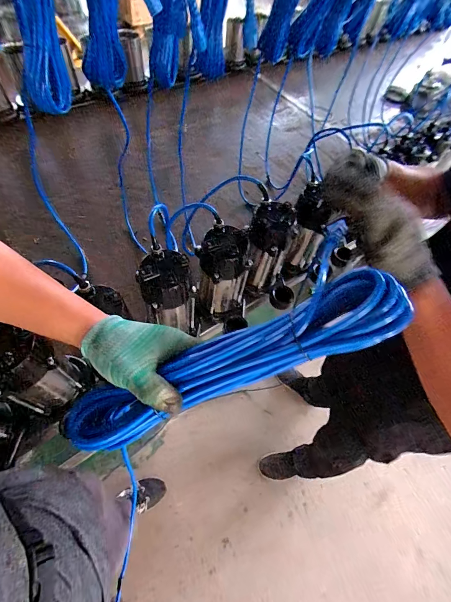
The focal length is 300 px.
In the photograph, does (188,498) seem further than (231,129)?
Yes

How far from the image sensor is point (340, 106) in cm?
112.6

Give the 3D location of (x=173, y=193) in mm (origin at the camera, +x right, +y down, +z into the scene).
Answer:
(-178, -370, 1019)

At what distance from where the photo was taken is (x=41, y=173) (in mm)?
817

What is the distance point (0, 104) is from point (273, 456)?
1.620 m

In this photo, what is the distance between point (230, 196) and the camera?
0.912 metres

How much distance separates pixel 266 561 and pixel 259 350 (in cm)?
124.2

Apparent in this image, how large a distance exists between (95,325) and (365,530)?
1488 mm

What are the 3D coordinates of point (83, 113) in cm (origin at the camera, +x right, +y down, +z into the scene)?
(-53.1, -70.1, 110.2)

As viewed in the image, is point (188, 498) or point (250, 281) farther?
point (188, 498)

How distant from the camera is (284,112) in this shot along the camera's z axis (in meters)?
1.253

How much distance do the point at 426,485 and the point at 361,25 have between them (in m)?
1.677

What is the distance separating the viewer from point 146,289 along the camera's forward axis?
1.595 ft

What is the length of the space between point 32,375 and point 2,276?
186 mm

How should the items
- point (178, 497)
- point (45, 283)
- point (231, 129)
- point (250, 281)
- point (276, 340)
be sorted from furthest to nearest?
point (178, 497)
point (231, 129)
point (250, 281)
point (45, 283)
point (276, 340)

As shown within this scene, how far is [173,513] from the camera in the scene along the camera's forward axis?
3.832 feet

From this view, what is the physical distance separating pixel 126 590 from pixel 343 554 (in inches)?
31.55

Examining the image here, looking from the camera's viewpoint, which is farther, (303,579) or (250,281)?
(303,579)

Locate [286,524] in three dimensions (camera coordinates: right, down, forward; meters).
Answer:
(0.235, 0.867, 1.168)

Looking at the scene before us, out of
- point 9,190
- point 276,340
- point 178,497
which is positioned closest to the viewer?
point 276,340

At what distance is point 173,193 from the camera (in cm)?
101.9

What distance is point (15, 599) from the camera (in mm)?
267

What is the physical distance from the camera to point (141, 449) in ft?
4.110
